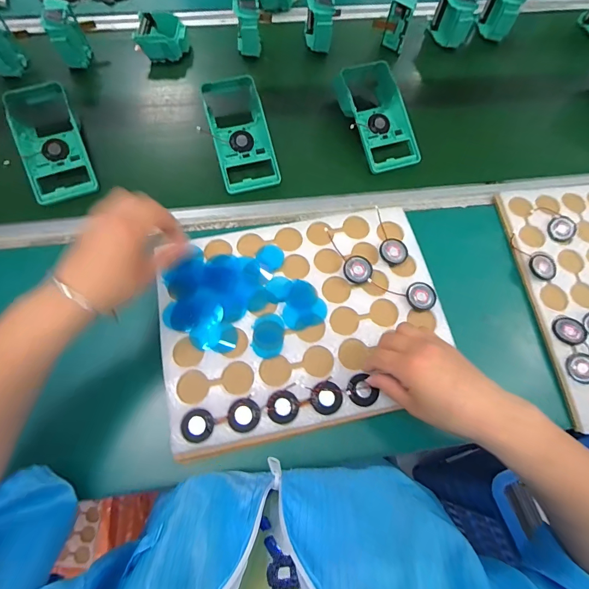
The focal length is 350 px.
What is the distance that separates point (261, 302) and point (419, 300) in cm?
18.6

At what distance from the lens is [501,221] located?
48.7 cm

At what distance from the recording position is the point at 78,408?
0.382 meters

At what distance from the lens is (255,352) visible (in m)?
0.384

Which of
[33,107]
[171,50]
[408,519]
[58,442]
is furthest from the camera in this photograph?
[171,50]

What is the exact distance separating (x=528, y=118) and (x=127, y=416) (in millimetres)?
826

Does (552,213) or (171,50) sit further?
(171,50)

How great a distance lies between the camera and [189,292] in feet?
1.323

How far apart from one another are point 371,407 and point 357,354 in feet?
0.190

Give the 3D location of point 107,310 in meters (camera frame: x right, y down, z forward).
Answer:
(-0.158, 0.014, 0.292)

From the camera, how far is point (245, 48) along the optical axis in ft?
1.990

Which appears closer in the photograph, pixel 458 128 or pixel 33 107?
pixel 33 107

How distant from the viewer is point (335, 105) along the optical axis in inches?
22.56

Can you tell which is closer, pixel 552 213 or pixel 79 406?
pixel 79 406

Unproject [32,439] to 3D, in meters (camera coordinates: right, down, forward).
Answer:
(-0.265, 0.146, 0.352)

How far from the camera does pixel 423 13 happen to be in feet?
2.168

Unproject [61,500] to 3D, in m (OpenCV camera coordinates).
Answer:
(-0.213, 0.188, 0.317)

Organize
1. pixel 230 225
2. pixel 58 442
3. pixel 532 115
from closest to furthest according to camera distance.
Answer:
pixel 58 442, pixel 230 225, pixel 532 115

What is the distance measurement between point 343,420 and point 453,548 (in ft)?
0.491

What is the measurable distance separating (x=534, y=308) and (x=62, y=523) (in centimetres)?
56.6

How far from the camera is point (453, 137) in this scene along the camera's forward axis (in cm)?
71.1

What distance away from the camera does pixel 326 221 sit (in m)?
0.451

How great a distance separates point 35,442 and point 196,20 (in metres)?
0.711
